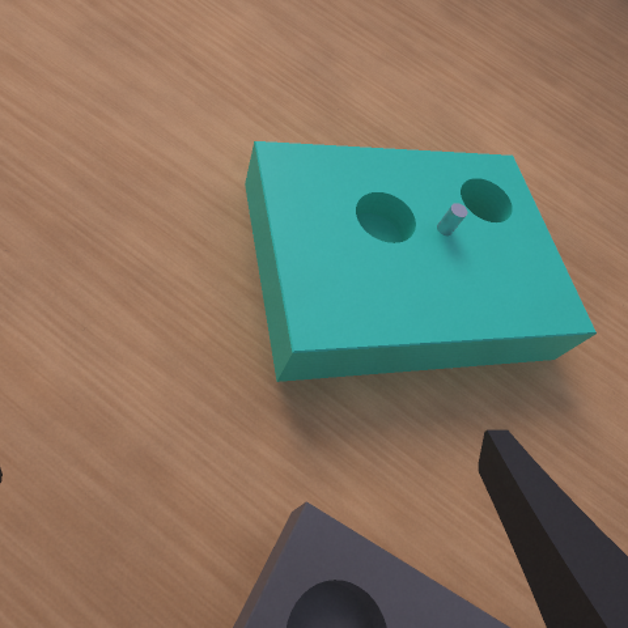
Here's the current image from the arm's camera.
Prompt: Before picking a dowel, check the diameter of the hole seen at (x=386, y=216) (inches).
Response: About 1.0 inches.

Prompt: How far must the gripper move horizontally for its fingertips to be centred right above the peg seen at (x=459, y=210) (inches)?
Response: About 4.9 inches.

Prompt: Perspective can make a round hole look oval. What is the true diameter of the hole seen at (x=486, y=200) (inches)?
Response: About 0.9 inches.

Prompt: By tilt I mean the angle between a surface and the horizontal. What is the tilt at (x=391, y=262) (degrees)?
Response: About 0°.

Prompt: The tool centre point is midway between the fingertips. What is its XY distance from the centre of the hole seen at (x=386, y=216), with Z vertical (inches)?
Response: About 4.5 inches.

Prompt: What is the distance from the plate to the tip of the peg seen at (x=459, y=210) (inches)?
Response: About 0.5 inches.

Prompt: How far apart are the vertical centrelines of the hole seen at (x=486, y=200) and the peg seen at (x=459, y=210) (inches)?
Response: About 1.1 inches.

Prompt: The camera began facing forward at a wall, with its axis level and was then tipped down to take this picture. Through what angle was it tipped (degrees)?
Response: About 57°.

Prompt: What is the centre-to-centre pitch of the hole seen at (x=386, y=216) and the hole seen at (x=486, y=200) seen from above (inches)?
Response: About 1.9 inches.

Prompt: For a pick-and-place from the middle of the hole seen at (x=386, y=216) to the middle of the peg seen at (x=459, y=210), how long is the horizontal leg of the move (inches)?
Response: About 1.0 inches.

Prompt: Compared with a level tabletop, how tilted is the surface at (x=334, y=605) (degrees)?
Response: About 0°.

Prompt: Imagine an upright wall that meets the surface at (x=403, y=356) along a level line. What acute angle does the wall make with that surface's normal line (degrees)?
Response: About 90°.

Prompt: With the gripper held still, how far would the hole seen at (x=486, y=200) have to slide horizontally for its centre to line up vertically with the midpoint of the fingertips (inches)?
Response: About 6.1 inches.

